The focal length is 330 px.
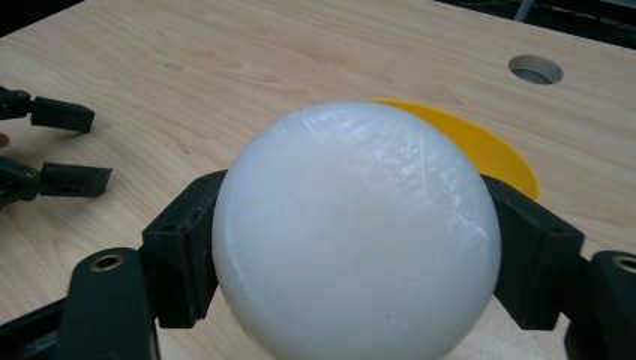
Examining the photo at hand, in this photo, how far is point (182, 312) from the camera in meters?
0.071

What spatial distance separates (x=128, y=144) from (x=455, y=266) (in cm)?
28.8

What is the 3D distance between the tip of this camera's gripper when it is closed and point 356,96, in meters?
0.212

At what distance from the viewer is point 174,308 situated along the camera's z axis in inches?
2.78

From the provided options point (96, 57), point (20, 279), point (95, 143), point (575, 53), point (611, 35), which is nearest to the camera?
point (20, 279)

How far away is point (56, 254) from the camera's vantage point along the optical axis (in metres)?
0.217

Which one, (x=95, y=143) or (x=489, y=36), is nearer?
(x=95, y=143)

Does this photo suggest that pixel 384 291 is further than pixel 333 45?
No

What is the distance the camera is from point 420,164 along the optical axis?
73 millimetres

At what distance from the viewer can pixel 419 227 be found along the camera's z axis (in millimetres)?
68

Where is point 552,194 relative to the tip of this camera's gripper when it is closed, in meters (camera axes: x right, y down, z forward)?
(0.161, 0.004, 0.121)

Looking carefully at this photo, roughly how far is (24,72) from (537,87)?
0.525 meters

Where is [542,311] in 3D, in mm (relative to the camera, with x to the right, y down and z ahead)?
(50, 29, 72)

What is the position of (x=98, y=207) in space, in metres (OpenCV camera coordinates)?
(-0.162, 0.021, 0.239)

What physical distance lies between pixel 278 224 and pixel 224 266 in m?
0.015

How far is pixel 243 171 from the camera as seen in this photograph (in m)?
0.076

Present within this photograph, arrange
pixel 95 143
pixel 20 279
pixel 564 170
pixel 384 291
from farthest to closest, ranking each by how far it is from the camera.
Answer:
pixel 95 143 > pixel 564 170 > pixel 20 279 > pixel 384 291

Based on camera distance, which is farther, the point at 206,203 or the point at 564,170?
the point at 564,170

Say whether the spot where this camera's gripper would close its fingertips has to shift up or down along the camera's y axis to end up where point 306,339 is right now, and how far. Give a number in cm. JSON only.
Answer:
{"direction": "down", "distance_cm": 2.5}

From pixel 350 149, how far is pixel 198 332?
0.539ft

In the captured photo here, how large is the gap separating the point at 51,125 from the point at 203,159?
0.131m

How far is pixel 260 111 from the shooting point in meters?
0.296

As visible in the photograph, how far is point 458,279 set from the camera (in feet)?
0.217

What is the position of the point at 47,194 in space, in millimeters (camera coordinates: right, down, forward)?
(-178, 10, 214)

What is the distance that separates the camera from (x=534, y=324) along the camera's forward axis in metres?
0.073

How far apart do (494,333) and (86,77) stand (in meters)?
0.423

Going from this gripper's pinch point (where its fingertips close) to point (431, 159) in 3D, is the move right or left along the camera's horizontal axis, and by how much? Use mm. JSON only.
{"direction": "right", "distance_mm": 17}
